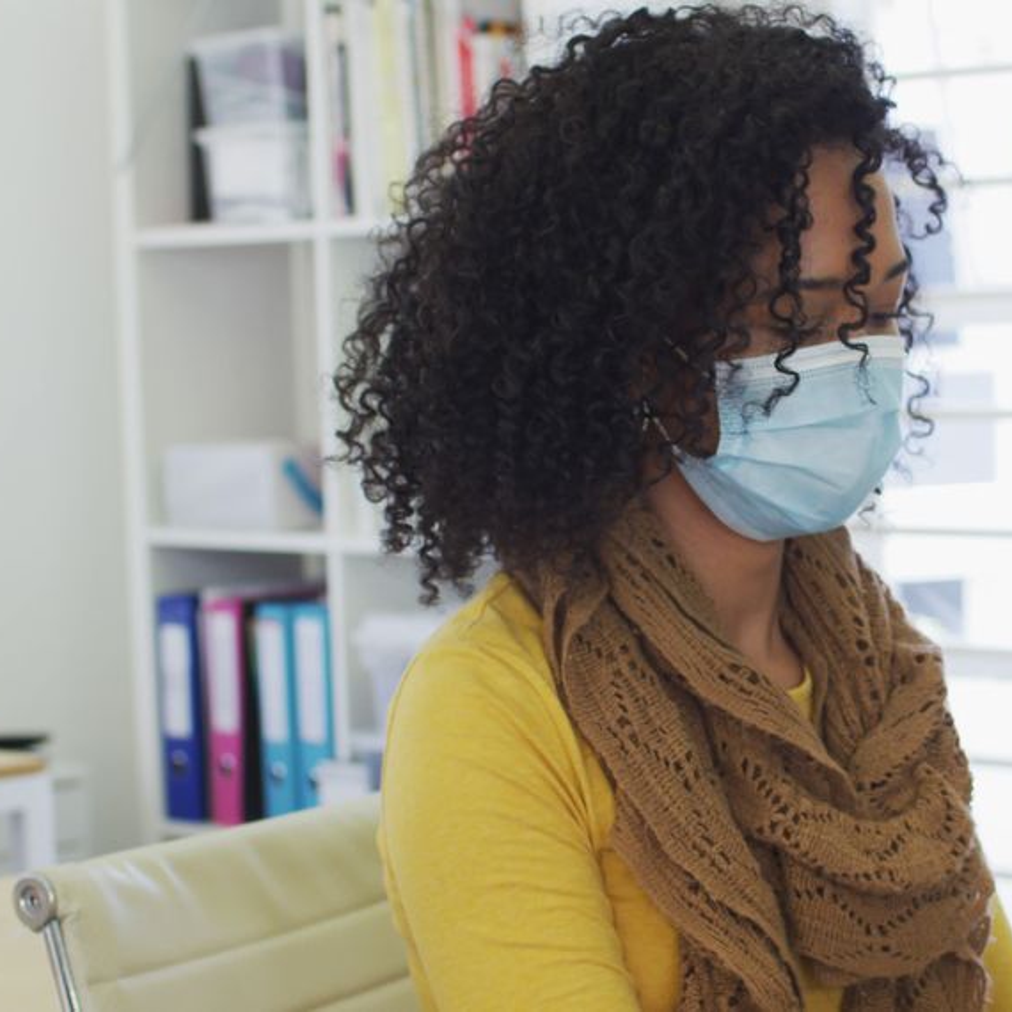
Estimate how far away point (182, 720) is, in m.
2.87
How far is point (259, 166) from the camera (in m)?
2.77
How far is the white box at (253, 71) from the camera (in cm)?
277.9
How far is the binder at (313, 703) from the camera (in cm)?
274.6
